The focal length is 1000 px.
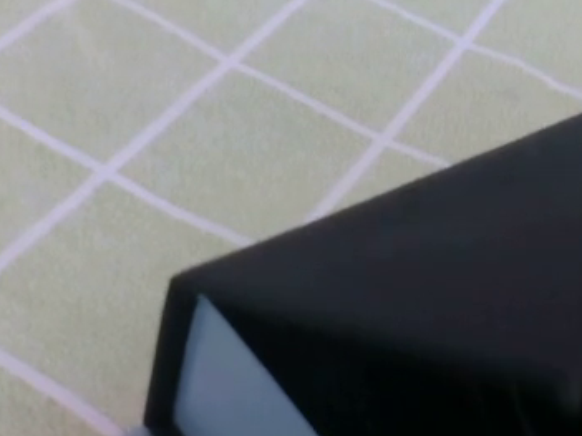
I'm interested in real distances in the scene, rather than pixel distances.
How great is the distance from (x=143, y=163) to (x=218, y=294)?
2.92 inches

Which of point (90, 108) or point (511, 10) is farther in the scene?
point (511, 10)

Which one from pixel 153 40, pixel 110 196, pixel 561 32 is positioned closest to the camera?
pixel 110 196

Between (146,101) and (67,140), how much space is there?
0.021 m

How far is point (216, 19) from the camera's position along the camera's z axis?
0.237m

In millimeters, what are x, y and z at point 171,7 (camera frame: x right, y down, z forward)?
(-28, -49, 236)

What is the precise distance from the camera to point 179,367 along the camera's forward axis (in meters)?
0.143

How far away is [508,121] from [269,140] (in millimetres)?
58

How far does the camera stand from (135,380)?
16.3 cm

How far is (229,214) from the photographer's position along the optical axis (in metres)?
0.194

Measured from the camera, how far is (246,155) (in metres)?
0.207

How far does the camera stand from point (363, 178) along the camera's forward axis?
0.209 meters

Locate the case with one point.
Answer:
(476, 279)

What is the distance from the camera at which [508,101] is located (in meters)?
0.237

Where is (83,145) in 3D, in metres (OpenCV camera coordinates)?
(-0.041, -0.015, 0.199)

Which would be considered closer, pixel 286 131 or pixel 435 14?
pixel 286 131

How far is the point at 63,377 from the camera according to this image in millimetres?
161

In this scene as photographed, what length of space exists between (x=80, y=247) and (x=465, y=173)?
0.236 feet
